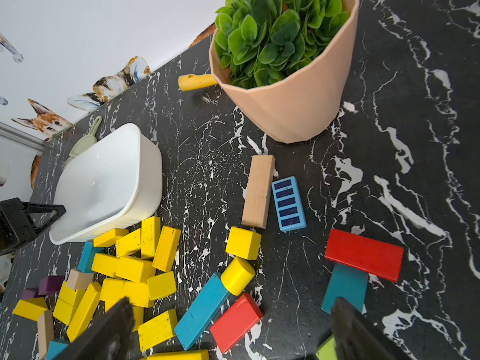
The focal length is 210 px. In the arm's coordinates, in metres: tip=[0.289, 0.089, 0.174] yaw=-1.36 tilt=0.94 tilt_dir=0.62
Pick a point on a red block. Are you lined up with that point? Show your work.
Red block: pixel (375, 257)
Spot straight below the gripper: (305, 290)
Error right in the image ~ 0.070 m
Error up in the image ~ 0.029 m
Image right, in the arm's axes = (cos(yaw), sin(yaw)) = (cos(-1.36), sin(-1.36)) = (0.209, -0.978)
Image up, in the arm's axes = (-sin(yaw), cos(yaw)) = (0.978, 0.209)
Move = error right * image right + error up * image up = 0.070 * (0.209, -0.978) + 0.029 * (0.978, 0.209) = (0.043, -0.062) m
Target = tip + move = (0.289, 0.089) + (0.043, -0.062) = (0.332, 0.027) m
Distance to move = sqrt(0.043**2 + (-0.062)**2) = 0.075 m
Lined up (within 0.02 m)? 0.075 >= 0.02, so no
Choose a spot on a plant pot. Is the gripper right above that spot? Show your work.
Plant pot: pixel (292, 108)
Spot straight below the gripper: (305, 290)
Error right in the image ~ 0.024 m, after correcting for the viewing angle (in raw pixels, the point is left of the landing spot)
Error up in the image ~ 0.149 m
Image right, in the arm's axes = (cos(yaw), sin(yaw)) = (cos(-1.36), sin(-1.36)) = (0.209, -0.978)
Image up, in the arm's axes = (-sin(yaw), cos(yaw)) = (0.978, 0.209)
Move = error right * image right + error up * image up = 0.024 * (0.209, -0.978) + 0.149 * (0.978, 0.209) = (0.151, 0.008) m
Target = tip + move = (0.289, 0.089) + (0.151, 0.008) = (0.440, 0.097) m
Distance to move = sqrt(0.151**2 + 0.008**2) = 0.151 m
Lined up (within 0.02 m)? 0.151 >= 0.02, so no
